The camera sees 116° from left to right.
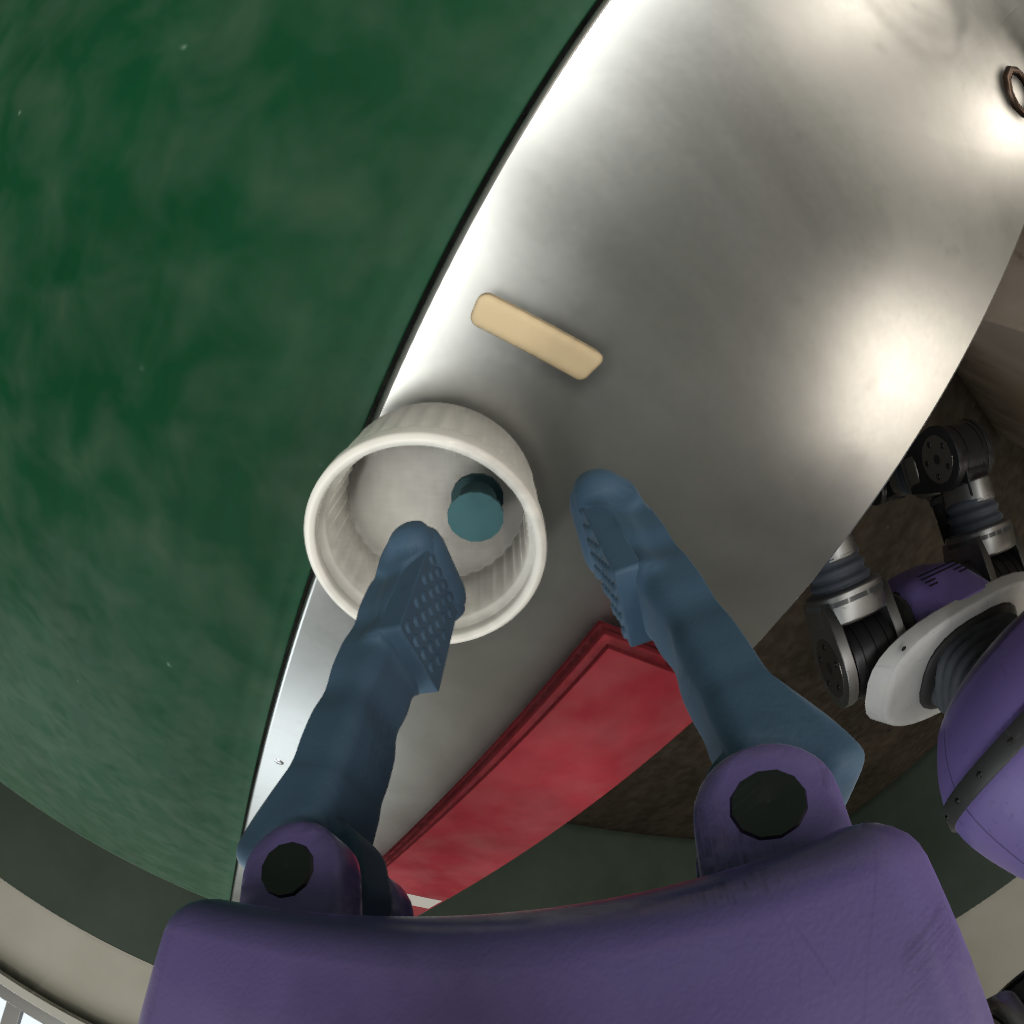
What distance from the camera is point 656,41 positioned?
12.8cm

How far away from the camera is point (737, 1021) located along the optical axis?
0.068ft

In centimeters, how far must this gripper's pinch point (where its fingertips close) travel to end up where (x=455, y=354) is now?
9.2

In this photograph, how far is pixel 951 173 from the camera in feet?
0.454

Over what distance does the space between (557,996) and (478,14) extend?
248 millimetres

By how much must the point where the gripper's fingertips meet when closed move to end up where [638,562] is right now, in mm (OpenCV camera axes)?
(24, 1, -40)

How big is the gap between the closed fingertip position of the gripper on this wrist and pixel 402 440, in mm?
52

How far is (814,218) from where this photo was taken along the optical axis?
0.524 feet

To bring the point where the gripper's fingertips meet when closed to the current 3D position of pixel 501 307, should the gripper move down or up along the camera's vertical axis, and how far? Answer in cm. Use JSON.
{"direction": "up", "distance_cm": 8.2}

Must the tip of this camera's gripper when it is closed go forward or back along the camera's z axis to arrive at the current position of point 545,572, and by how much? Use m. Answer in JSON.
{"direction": "forward", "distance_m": 0.104}

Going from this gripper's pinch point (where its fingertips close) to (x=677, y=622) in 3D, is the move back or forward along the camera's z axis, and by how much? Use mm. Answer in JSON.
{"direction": "back", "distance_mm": 54}

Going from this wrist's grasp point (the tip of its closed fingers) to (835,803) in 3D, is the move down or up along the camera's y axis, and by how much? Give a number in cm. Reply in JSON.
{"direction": "down", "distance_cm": 2.4}

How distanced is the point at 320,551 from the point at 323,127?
167 millimetres

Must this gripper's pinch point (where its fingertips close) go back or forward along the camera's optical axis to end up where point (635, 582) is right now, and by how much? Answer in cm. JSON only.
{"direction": "back", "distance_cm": 3.9}

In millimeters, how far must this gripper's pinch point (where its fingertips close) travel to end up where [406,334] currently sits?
110

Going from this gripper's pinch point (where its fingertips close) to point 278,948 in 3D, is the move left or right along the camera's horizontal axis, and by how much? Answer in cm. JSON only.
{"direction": "left", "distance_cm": 2.5}

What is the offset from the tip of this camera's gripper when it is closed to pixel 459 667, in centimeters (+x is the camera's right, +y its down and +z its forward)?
(-3.0, 7.7, 13.4)

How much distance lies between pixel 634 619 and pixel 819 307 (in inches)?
6.80

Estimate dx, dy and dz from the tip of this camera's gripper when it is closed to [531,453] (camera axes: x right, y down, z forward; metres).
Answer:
(0.007, -0.033, 0.075)

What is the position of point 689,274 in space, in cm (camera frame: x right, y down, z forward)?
(7.0, -9.3, 17.5)
